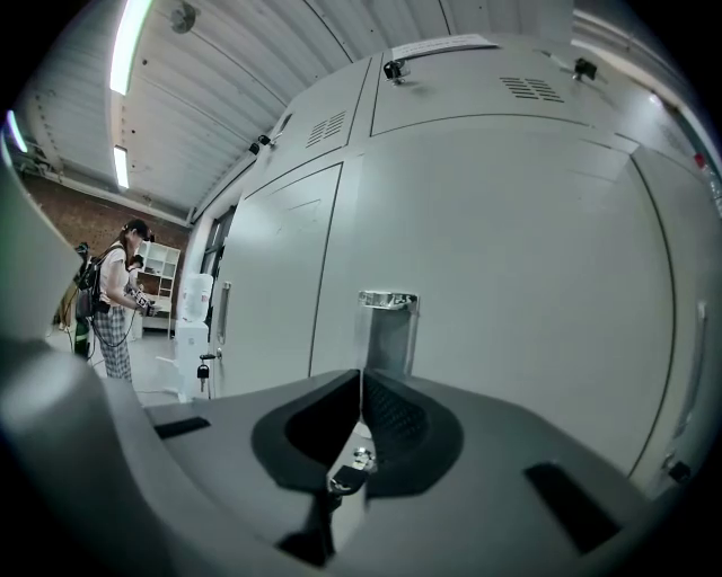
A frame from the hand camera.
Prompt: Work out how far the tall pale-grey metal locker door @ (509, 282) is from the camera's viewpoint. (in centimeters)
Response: 8.1 centimeters

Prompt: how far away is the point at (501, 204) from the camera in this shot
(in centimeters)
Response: 8.8 centimeters

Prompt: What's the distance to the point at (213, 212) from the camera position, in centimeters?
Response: 250.5 centimeters

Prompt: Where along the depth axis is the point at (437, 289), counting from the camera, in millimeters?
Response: 102 millimeters

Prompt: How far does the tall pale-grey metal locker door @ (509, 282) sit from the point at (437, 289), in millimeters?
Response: 44 millimeters

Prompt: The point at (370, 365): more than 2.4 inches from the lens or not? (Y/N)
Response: Y

